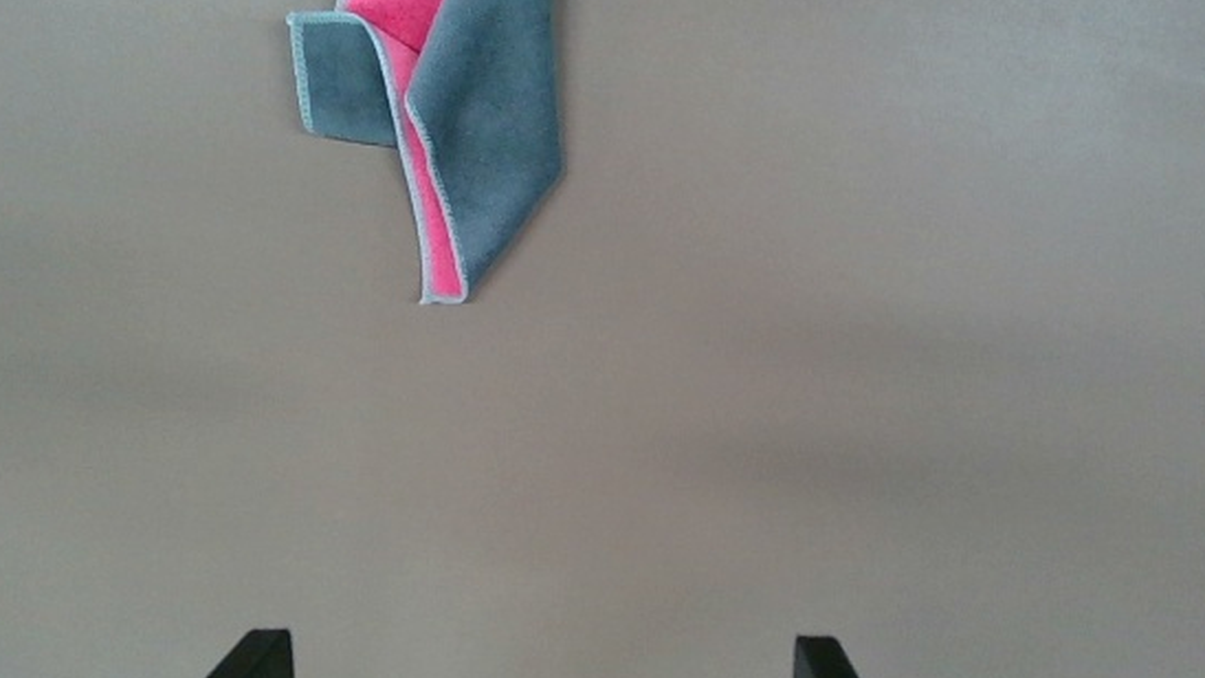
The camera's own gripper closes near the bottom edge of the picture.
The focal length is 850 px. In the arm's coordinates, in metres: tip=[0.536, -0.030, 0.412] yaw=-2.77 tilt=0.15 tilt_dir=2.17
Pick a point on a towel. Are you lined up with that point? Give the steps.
Towel: at (429, 62)
Spot straight below the gripper: (563, 270)
Error right in the image ≈ -0.074 m
Error up in the image ≈ 0.131 m
Image right, in the arm's axes = (cos(yaw), sin(yaw)) = (cos(-2.77), sin(-2.77)) = (-0.932, -0.363)
Image up, in the arm's axes = (-sin(yaw), cos(yaw)) = (0.363, -0.932)
Move = error right · image right + error up · image up = -0.074 · (-0.932, -0.363) + 0.131 · (0.363, -0.932) = (0.117, -0.095) m
Goal = tip + move = (0.536, -0.030) + (0.117, -0.095) = (0.653, -0.125) m
Distance to move = √(0.117² + (-0.095)²) = 0.151 m
Lined up (within 0.02 m)? 0.151 ≥ 0.02, so no
